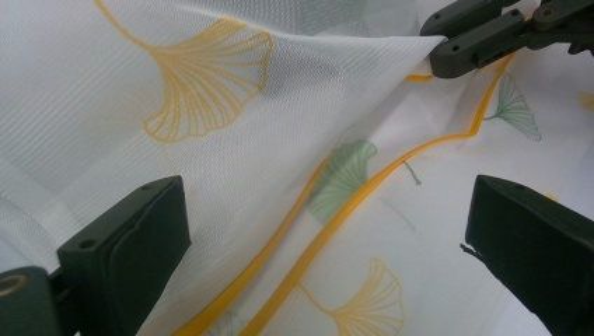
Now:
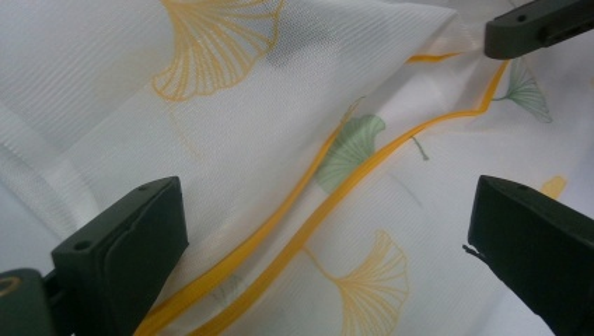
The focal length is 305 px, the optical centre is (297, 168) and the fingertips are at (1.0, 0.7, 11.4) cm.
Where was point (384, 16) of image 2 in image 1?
[373, 48]
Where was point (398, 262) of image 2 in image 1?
[393, 290]
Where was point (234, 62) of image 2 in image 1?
[225, 105]
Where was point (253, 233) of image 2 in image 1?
[247, 269]
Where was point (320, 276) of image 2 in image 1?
[315, 310]
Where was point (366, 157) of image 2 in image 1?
[359, 184]
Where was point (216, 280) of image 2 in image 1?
[211, 318]
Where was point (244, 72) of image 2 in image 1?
[235, 113]
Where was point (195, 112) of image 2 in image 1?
[188, 153]
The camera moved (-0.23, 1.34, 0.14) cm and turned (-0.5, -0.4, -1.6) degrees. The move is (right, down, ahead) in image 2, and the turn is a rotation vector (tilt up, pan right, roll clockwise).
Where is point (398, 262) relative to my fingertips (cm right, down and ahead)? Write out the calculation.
In image 1: (393, 290)
Lens distortion: small
Without the rotation = (393, 290) rotated by (0.5, 0.4, 1.6) degrees = (392, 290)
Shift in y = 290 − 262 = 28 px
Pixels from centre = 290 − 168 = 122 px
Depth = (focal length × move down − pixels from centre × move ahead) ÷ shift = (305 × 1.34 − 122 × 0.14) ÷ 28 = (408.7 − 17.08) ÷ 28 = 391.62 ÷ 28 = 14.0 cm
Right of the camera = (x − centre x) × depth ÷ focal length = (398 − 297) × 14.0 ÷ 305 = 4.6 cm
Down from the camera = (y − centre y) × depth ÷ focal length = (262 − 168) × 14.0 ÷ 305 = 4.3 cm
From the fingertips = (right, down, depth) − fingertips = (4.6, 4.3, 14.0) − (1.0, 0.7, 11.4) = (3.6, 3.6, 2.6) cm
Between the fingers? no
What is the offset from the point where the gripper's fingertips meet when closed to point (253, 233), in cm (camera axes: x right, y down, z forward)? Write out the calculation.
In image 1: (247, 269)
Lens distortion: small
Without the rotation = (247, 269) rotated by (0.5, 0.4, 1.6) degrees = (247, 265)
Shift in y = 265 − 233 = 32 px
Pixels from centre = 265 − 168 = 97 px
Depth = (focal length × move down − pixels from centre × move ahead) ÷ shift = (305 × 1.34 − 97 × 0.14) ÷ 32 = (408.7 − 13.58) ÷ 32 = 395.12 ÷ 32 = 12.3 cm
Right of the camera = (x − centre x) × depth ÷ focal length = (253 − 297) × 12.3 ÷ 305 = -1.8 cm
Down from the camera = (y − centre y) × depth ÷ focal length = (233 − 168) × 12.3 ÷ 305 = 2.6 cm
From the fingertips = (right, down, depth) − fingertips = (-1.8, 2.6, 12.3) − (1.0, 0.7, 11.4) = (-2.8, 1.9, 0.9) cm
Between the fingers? no
